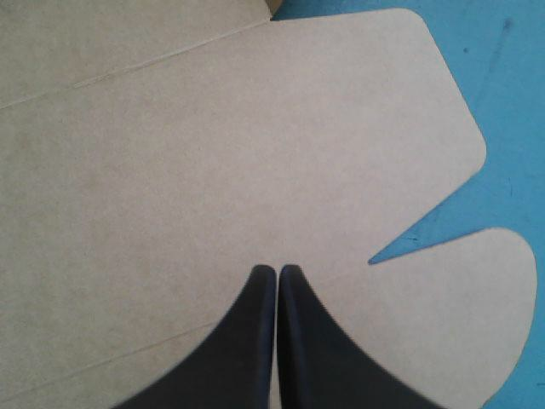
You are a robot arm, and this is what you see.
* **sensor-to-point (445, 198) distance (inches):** 10.8
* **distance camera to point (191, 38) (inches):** 12.0
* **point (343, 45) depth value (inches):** 11.9
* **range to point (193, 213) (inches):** 10.7
